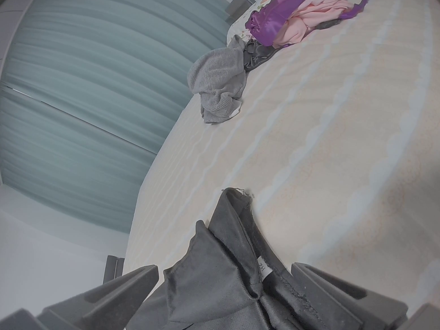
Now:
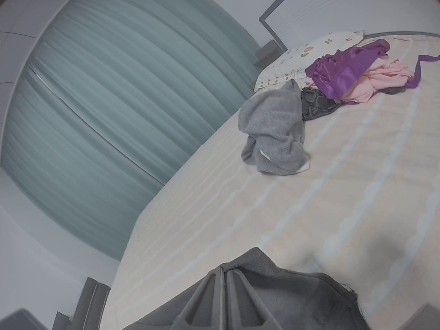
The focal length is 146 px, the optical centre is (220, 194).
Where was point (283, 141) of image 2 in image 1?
[214, 94]
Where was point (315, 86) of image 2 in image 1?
[254, 37]
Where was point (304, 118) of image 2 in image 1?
[246, 69]
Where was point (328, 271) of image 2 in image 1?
[232, 184]
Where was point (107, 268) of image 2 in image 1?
[122, 243]
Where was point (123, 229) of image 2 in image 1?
[129, 204]
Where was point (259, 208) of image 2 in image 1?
[205, 151]
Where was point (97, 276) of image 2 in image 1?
[115, 253]
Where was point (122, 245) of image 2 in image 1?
[132, 219]
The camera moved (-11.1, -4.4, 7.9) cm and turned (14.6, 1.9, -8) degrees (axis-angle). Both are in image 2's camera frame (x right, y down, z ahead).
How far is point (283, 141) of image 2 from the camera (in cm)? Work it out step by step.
Same point in image 1: (214, 94)
Lens distortion: too large to triangulate
Depth by eye ≈ 24.1 cm
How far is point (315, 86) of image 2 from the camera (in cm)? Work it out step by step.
Same point in image 1: (254, 37)
Lens distortion: too large to triangulate
Depth by eye ≈ 27.6 cm
